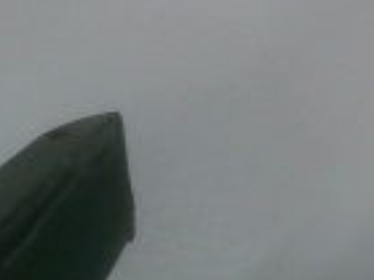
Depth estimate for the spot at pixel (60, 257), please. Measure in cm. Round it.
The spot at pixel (60, 257) sits about 8 centimetres away.

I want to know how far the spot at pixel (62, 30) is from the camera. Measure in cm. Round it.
It's 20 centimetres away.

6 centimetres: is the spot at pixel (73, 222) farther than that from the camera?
Yes

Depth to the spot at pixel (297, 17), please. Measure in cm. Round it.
The depth is 19 centimetres.

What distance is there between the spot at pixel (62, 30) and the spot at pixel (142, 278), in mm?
About 92 millimetres apart.

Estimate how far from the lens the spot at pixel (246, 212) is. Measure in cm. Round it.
The spot at pixel (246, 212) sits about 15 centimetres away.

